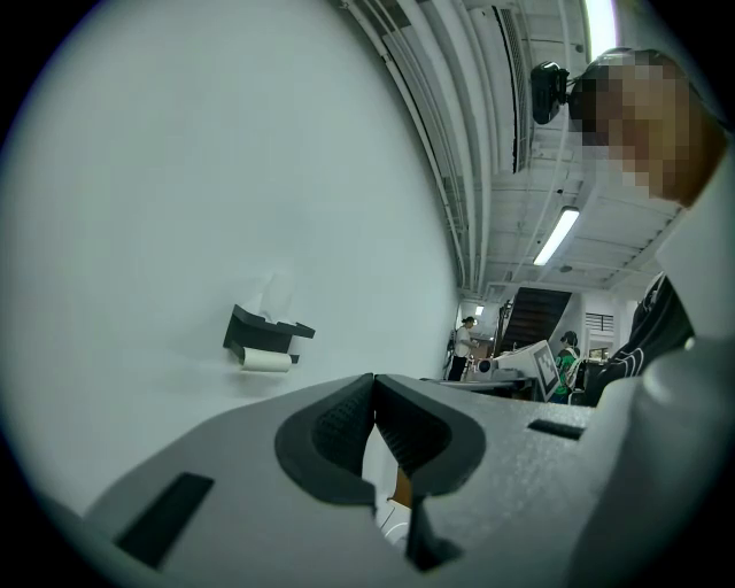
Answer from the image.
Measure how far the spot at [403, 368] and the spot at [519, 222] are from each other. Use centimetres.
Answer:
I'd say 237 centimetres.
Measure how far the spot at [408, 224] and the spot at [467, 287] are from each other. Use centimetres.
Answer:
I'd say 325 centimetres.
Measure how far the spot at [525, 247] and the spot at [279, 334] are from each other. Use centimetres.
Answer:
I'd say 333 centimetres.
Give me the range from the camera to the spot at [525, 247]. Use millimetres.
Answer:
2165 millimetres or so.
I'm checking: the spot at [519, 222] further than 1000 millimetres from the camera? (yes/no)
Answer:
yes
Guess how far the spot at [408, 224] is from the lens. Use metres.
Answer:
Close to 1.03 metres.
